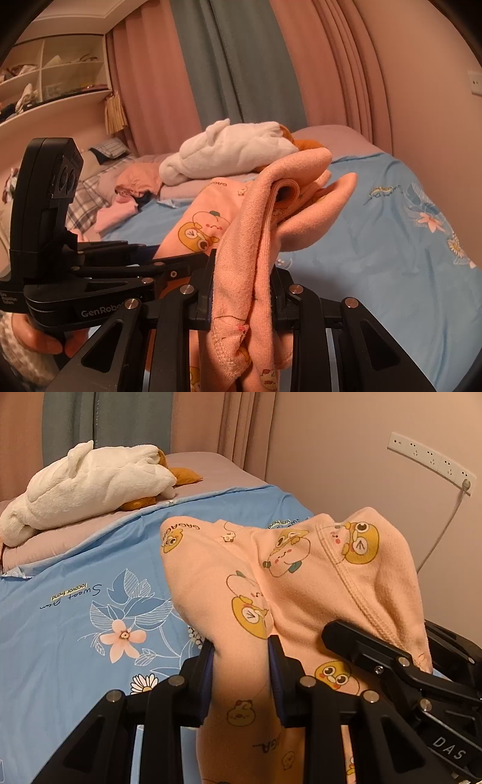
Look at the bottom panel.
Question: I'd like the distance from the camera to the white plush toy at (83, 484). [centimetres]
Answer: 36.8

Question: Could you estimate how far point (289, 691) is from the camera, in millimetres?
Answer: 72

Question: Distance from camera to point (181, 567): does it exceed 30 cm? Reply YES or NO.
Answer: NO.

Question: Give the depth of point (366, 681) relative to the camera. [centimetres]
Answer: 9.6

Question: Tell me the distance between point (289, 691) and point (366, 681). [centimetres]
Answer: 5.8

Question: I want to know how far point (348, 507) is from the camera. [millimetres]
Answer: 917

